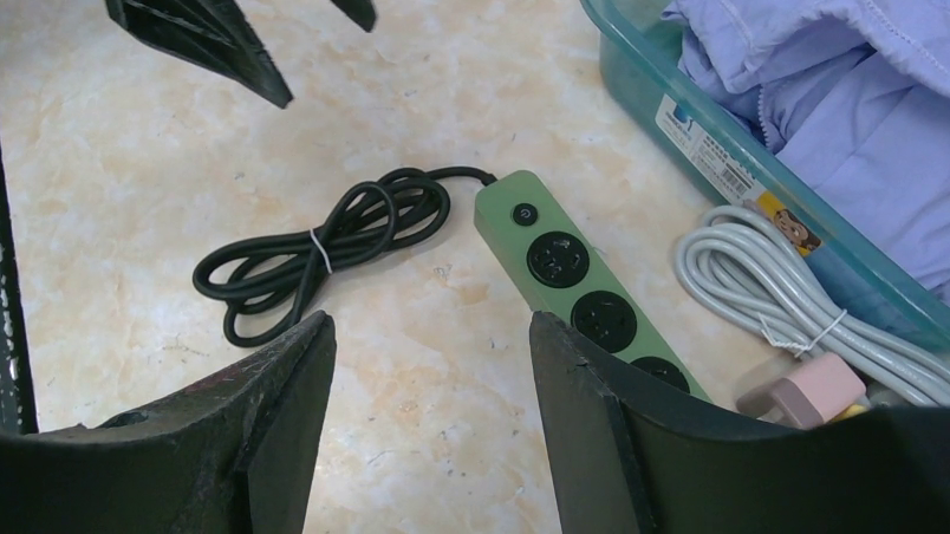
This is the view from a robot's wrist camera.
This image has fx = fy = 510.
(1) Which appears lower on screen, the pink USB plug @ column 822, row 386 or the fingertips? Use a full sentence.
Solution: The pink USB plug @ column 822, row 386 is lower in the camera image.
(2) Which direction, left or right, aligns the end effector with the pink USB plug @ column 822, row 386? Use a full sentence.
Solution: Compared with the jaws, the pink USB plug @ column 822, row 386 is off to the right.
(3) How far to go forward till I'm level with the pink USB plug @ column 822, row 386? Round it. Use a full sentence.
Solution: Projected onto the approach axis, the distance from the fingertips to the pink USB plug @ column 822, row 386 comes to 3 centimeters.
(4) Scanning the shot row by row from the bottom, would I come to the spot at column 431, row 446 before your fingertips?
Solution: Yes.
